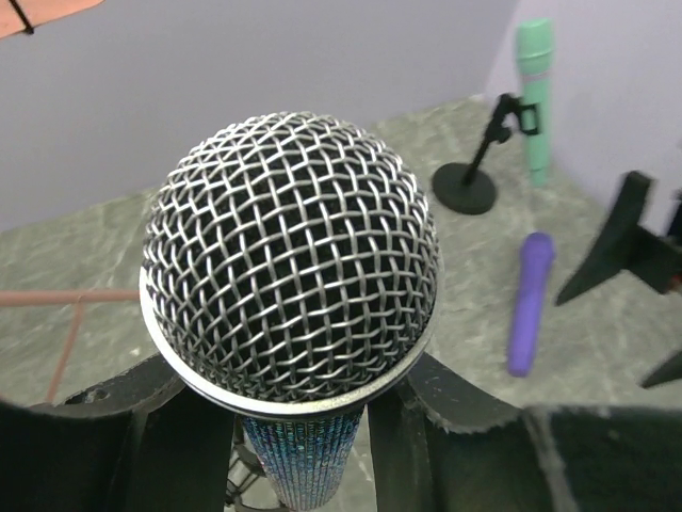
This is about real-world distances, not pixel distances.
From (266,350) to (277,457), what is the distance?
5.8 cm

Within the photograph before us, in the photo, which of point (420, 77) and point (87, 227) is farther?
point (420, 77)

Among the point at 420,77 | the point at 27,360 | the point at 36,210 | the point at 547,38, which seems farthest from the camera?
the point at 420,77

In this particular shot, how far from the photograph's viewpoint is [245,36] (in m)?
0.640

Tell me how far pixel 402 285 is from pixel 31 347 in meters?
0.622

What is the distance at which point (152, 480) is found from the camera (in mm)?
61

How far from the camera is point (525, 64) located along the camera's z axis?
0.602 m

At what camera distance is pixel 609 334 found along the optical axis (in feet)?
2.156

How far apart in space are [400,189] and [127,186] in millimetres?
723

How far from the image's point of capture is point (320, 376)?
0.075 meters

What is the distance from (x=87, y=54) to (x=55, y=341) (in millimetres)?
356

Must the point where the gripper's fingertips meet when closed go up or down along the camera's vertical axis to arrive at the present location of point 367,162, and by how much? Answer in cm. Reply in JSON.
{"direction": "up", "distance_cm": 3.5}

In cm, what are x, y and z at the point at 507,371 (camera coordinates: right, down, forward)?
(21.7, 15.1, 60.3)

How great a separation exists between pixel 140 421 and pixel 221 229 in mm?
30

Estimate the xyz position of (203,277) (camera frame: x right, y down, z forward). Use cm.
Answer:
(-2.2, 0.3, 7.2)

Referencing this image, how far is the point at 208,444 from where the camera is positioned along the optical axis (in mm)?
85

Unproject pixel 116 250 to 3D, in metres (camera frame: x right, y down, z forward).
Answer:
(-0.323, -0.008, 0.650)

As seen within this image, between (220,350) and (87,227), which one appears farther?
(87,227)

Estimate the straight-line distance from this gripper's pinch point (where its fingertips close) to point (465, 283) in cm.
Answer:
57.0

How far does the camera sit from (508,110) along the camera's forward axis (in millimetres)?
657

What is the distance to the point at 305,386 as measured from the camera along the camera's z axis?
7.6cm

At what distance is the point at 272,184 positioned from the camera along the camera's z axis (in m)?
0.073

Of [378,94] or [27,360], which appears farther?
[378,94]

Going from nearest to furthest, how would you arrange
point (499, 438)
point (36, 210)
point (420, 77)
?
point (499, 438) < point (36, 210) < point (420, 77)

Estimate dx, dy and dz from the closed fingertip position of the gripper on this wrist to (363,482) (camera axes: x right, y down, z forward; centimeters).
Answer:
(3.6, 23.0, 35.3)

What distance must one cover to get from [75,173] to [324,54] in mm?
417

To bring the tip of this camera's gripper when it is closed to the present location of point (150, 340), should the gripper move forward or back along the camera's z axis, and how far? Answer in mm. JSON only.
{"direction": "forward", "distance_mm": 424}
